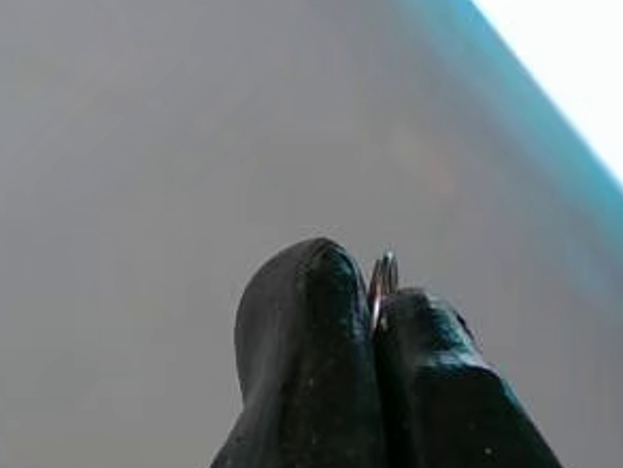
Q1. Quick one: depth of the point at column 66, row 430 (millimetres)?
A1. 156 mm.

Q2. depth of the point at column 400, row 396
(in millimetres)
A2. 73 mm.

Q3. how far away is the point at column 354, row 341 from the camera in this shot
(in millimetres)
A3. 78 mm.

